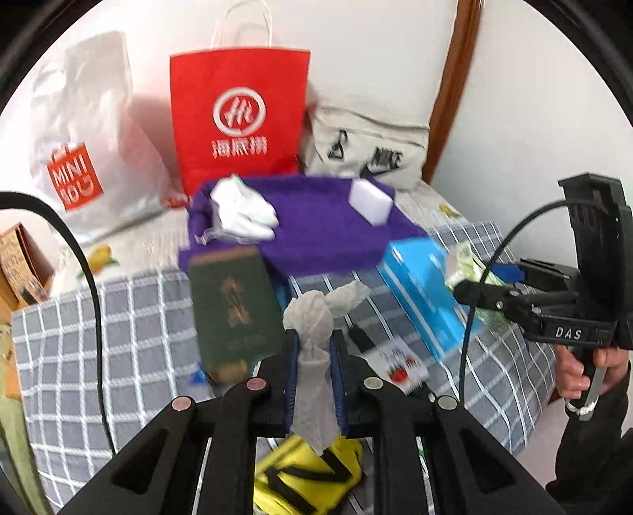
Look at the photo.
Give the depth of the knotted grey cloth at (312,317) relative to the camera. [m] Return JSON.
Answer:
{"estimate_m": 0.121}
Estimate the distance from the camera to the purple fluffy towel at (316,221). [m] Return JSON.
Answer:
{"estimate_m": 0.393}
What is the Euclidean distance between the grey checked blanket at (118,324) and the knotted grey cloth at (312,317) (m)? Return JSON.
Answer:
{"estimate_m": 0.250}
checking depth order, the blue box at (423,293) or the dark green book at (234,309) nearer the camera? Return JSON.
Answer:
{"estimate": "dark green book"}
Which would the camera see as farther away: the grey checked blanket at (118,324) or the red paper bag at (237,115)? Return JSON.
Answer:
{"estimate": "red paper bag"}
